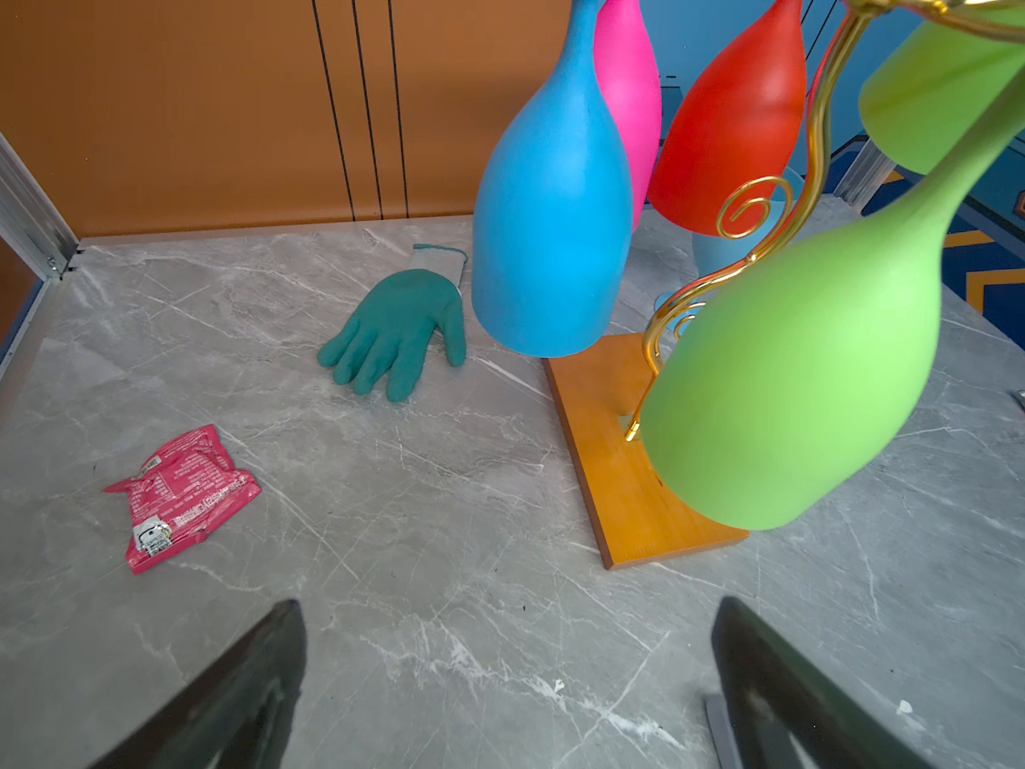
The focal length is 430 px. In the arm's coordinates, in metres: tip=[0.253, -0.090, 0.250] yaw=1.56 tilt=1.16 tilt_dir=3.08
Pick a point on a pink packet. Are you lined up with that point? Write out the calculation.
Pink packet: pixel (191, 489)
Where the gripper would land if lowered vertically: (465, 717)
Error right in the image ≈ -0.215 m
Error up in the image ≈ 0.130 m
Image right, in the arm's axes = (cos(yaw), sin(yaw)) = (cos(1.56), sin(1.56)) = (0.011, 1.000)
Image up, in the arm's axes = (-sin(yaw), cos(yaw)) = (-1.000, 0.011)
Move = error right × image right + error up × image up = -0.215 × (0.011, 1.000) + 0.130 × (-1.000, 0.011) = (-0.132, -0.214) m
Target = tip + move = (0.253, -0.090) + (-0.132, -0.214) = (0.121, -0.304) m
Distance to move = √((-0.132)² + (-0.214)²) = 0.251 m
Lined up (within 0.02 m)? 0.251 ≥ 0.02, so no
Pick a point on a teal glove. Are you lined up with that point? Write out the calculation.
Teal glove: pixel (413, 302)
Where the gripper would land if lowered vertically: (465, 717)
Error right in the image ≈ -0.077 m
Error up in the image ≈ 0.331 m
Image right, in the arm's axes = (cos(yaw), sin(yaw)) = (cos(1.56), sin(1.56)) = (0.011, 1.000)
Image up, in the arm's axes = (-sin(yaw), cos(yaw)) = (-1.000, 0.011)
Move = error right × image right + error up × image up = -0.077 × (0.011, 1.000) + 0.331 × (-1.000, 0.011) = (-0.332, -0.073) m
Target = tip + move = (0.253, -0.090) + (-0.332, -0.073) = (-0.079, -0.163) m
Distance to move = √((-0.332)² + (-0.073)²) = 0.340 m
Lined up (within 0.02 m)? 0.340 ≥ 0.02, so no
